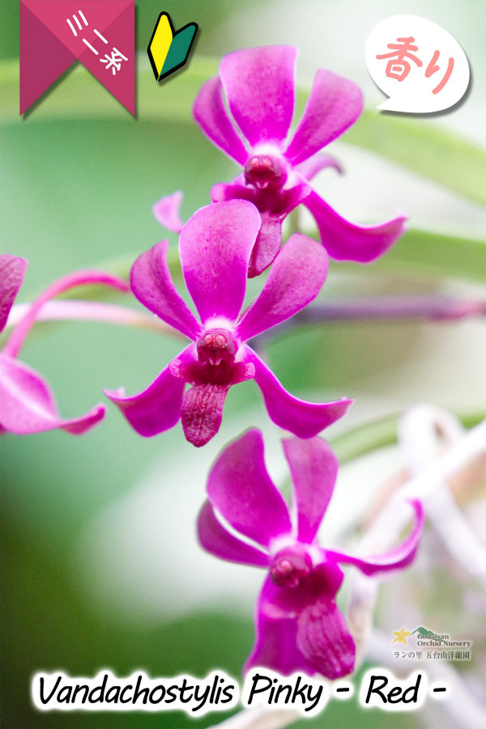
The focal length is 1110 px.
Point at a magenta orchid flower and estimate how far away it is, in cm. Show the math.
Position in the image: (290, 553)
Edge pixels: (249, 431), (331, 676)
Apparent size = √((331 - 249)² + (676 - 431)²) = 258 px
Real size ≈ 3.2 cm
Depth = focal length · real size / apparent size = 1110 · 3.2 / 258 = 13.8 cm
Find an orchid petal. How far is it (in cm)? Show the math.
Position in the image: (218, 256)
Edge pixels: (203, 323), (228, 201)
Apparent size = √((228 - 203)² + (323 - 201)²) = 125 px
Real size ≈ 1.4 cm
Depth = focal length · real size / apparent size = 1110 · 1.4 / 125 = 12.4 cm
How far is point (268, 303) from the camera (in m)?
0.125
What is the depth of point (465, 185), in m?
0.173
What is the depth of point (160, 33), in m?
0.162
